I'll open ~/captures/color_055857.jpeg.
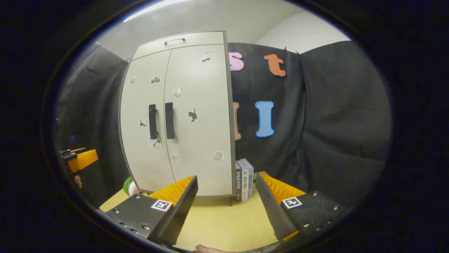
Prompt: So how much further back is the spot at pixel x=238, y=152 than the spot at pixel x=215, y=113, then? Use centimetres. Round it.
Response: That's about 45 centimetres.

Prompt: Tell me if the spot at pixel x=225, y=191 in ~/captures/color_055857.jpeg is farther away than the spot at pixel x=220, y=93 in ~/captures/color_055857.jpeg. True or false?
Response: true

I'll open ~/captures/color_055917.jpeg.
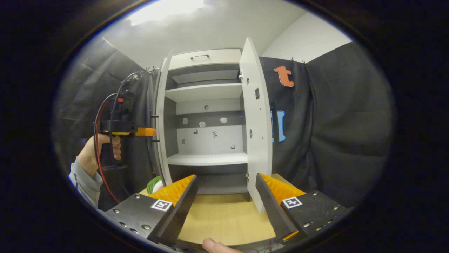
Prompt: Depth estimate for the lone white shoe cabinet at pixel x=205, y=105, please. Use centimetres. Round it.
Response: 85 centimetres or so.

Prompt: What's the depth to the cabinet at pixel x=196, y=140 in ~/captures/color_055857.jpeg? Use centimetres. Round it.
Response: About 42 centimetres.

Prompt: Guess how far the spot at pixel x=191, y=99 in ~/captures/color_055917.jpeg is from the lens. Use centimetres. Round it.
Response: Around 76 centimetres.

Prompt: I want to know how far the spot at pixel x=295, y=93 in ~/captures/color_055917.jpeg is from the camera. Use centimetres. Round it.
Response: Approximately 89 centimetres.

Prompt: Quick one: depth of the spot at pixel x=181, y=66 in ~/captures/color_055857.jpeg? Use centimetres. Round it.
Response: Depth: 38 centimetres.

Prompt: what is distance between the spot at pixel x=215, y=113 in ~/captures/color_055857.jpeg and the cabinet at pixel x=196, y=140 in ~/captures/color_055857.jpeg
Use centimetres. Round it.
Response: Looks like 14 centimetres.

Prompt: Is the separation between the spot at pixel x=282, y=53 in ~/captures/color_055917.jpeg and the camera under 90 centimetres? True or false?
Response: false

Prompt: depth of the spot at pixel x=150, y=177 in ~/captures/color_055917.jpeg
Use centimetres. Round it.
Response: I'd say 90 centimetres.

